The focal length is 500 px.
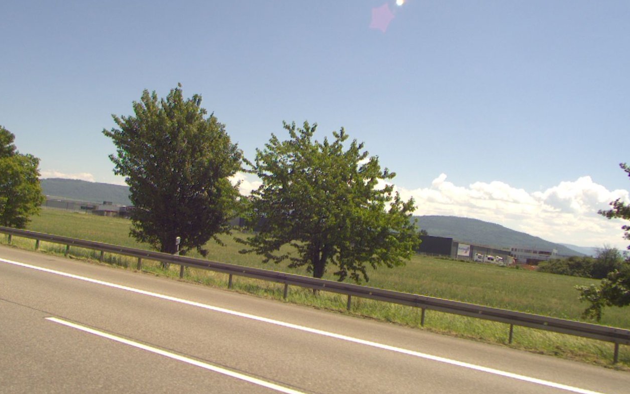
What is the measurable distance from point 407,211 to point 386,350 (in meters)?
10.6

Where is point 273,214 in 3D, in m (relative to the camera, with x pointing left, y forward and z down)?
(1.80, 21.21, 0.75)

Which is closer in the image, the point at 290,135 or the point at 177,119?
the point at 290,135

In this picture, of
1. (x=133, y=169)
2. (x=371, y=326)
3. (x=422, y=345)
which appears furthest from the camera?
(x=133, y=169)

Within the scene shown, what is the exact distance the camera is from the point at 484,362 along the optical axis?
28.7 ft

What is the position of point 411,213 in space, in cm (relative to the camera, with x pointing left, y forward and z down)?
(-342, 1837, 60)

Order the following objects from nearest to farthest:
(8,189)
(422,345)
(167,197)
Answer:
(422,345) → (167,197) → (8,189)

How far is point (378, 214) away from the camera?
18.4m

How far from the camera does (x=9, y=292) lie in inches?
340

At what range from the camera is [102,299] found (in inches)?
377

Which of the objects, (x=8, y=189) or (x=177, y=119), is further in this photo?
(x=8, y=189)

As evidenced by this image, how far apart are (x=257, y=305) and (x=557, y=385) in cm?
662

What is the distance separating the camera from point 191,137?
22.0 meters

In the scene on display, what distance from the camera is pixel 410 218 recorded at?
18350mm

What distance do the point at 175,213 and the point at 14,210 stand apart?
14411mm

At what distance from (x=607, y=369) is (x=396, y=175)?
13315 millimetres

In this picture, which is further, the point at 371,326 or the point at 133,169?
the point at 133,169

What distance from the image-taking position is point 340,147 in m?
22.3

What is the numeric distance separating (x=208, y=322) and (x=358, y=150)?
575 inches

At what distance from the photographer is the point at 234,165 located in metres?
23.8

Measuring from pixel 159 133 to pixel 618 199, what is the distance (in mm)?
17140

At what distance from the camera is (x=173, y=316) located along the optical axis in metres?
8.82

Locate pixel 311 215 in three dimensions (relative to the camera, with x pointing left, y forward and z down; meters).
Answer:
(0.13, 18.28, 0.67)
